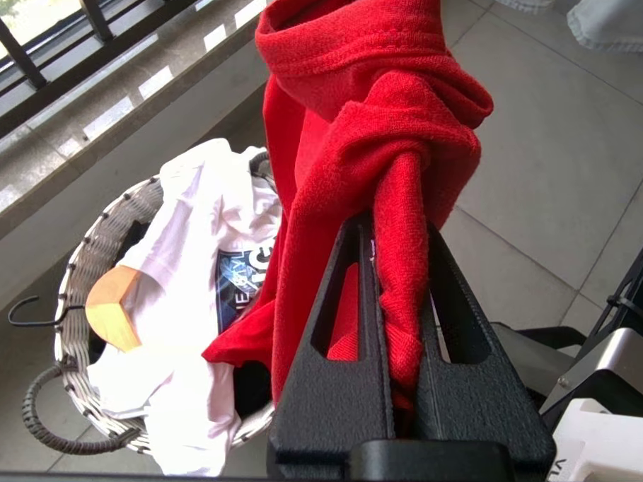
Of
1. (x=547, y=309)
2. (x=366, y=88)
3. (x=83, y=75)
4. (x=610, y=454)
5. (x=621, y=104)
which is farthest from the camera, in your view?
(x=621, y=104)

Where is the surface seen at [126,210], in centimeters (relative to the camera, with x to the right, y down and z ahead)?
(-27.4, -4.2, 65.9)

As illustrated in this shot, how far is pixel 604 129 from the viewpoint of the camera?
1.161 meters

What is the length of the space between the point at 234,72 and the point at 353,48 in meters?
0.909

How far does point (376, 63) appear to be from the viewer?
101mm

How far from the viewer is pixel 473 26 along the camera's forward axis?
1277 millimetres

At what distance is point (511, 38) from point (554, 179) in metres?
0.455

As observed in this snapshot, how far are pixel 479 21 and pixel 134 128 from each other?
1.007m

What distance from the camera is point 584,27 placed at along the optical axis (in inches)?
26.33

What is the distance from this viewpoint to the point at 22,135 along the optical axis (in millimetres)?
752

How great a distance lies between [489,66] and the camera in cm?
122.3

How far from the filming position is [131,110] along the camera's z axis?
30.96 inches

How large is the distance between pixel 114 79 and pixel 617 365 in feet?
2.773

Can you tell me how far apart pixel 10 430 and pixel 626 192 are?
140.8cm

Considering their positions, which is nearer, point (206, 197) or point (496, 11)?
point (206, 197)

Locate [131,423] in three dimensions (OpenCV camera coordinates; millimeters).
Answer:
(-235, 227, 577)

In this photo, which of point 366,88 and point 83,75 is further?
point 83,75

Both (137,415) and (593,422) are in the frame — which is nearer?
(593,422)

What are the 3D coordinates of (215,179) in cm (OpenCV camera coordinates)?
(-14.5, -8.4, 63.9)

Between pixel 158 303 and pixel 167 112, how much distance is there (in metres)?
0.397

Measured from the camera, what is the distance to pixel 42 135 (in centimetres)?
75.7

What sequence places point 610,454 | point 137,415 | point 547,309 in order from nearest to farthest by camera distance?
point 610,454
point 137,415
point 547,309

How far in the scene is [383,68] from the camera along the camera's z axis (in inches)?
4.01
